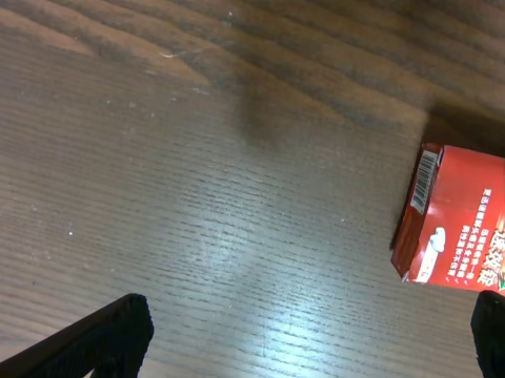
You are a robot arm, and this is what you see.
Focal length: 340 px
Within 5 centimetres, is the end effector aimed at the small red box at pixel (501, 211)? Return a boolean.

False

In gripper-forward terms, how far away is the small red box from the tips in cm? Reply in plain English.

It's 7.1 centimetres.

